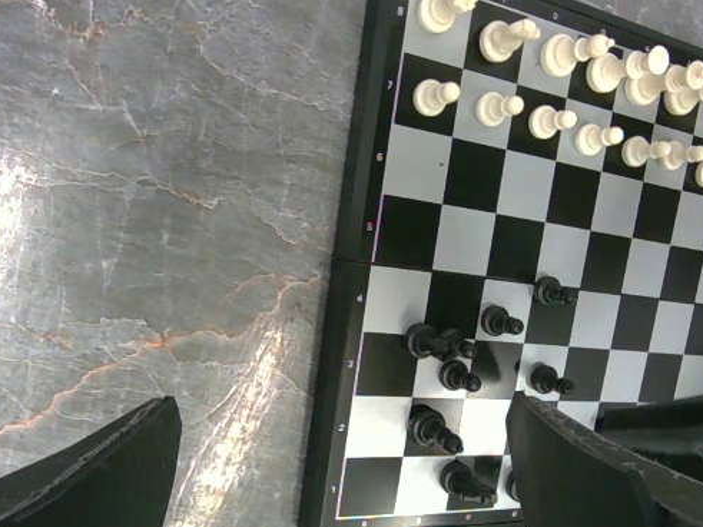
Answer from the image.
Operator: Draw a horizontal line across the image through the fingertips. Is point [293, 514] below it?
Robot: Yes.
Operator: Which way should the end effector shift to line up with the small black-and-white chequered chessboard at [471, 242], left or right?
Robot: Right.
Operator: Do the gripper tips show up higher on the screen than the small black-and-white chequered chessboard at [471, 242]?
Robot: No.
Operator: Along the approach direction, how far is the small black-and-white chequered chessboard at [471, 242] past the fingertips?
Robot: About 15.1 cm.
